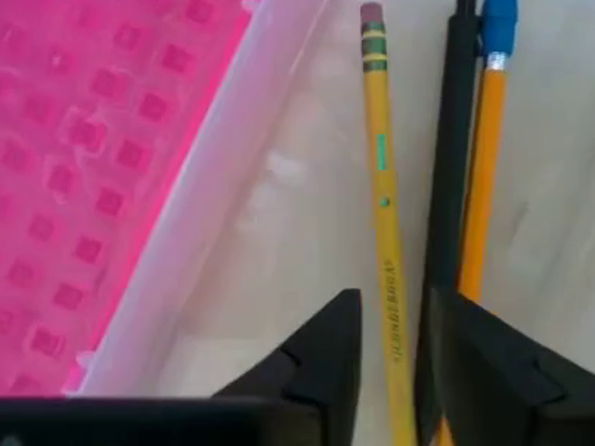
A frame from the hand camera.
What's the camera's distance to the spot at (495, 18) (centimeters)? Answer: 13.6 cm.
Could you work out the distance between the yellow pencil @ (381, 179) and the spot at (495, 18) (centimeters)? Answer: 5.9 cm.
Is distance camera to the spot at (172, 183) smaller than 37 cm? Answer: Yes.
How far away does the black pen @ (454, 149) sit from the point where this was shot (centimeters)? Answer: 14.0 cm.
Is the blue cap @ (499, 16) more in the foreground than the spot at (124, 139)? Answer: Yes.
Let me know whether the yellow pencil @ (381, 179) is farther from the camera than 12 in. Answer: No.
